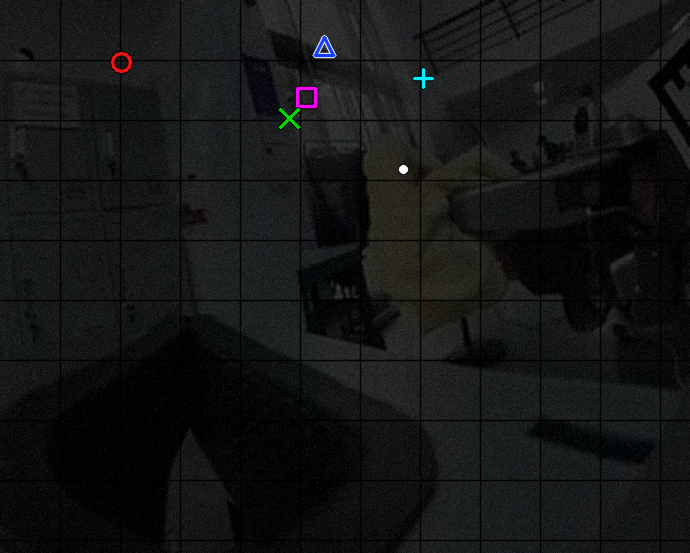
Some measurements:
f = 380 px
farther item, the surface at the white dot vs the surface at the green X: surface at the green X
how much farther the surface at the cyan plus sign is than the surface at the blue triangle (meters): 2.21
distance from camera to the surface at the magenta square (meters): 3.48
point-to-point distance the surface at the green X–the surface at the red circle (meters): 1.42
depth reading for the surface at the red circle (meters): 1.48
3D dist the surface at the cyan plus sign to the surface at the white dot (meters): 6.93
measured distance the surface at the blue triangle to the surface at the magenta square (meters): 1.09
